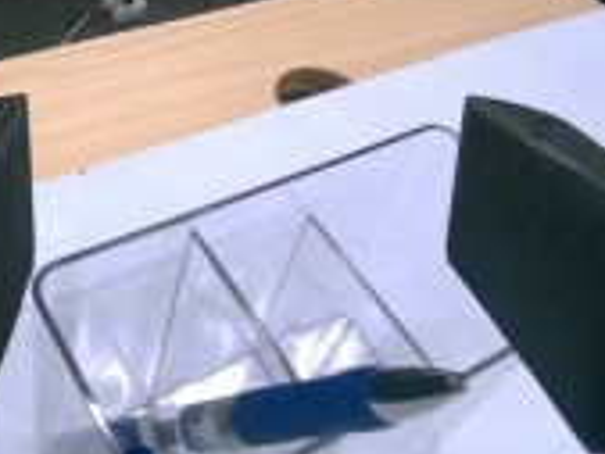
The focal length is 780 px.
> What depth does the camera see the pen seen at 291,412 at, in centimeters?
Looks like 16.1 centimeters.
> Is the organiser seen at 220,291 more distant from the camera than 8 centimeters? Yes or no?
yes
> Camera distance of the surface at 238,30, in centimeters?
Approximately 43.1 centimeters.
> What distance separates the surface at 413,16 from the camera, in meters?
The depth is 0.481 meters.
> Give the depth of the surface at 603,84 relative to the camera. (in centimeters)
About 44.5 centimeters.
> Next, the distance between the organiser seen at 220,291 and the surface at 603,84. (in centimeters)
Straight line: 31.7 centimeters.
